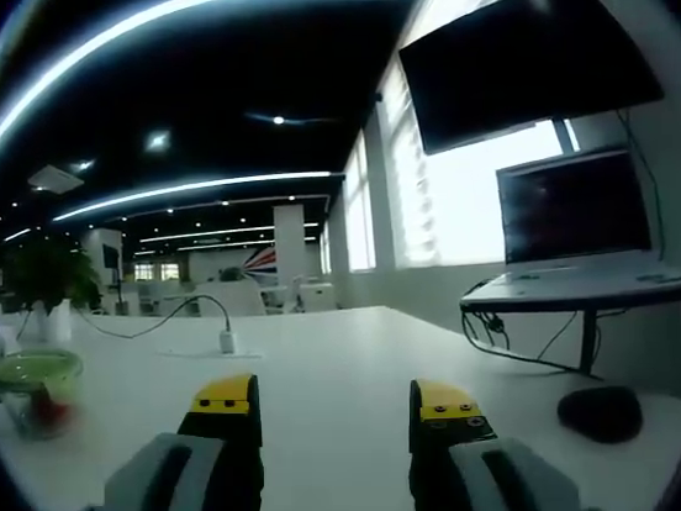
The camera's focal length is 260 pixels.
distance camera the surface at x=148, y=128 Approximately 237.2 centimetres.
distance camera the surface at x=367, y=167 Approximately 290.9 centimetres.
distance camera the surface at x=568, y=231 Approximately 37.2 centimetres.
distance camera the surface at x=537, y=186 Approximately 42.0 centimetres.
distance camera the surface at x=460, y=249 Approximately 127.8 centimetres.
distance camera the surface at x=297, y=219 Approximately 497.9 centimetres.
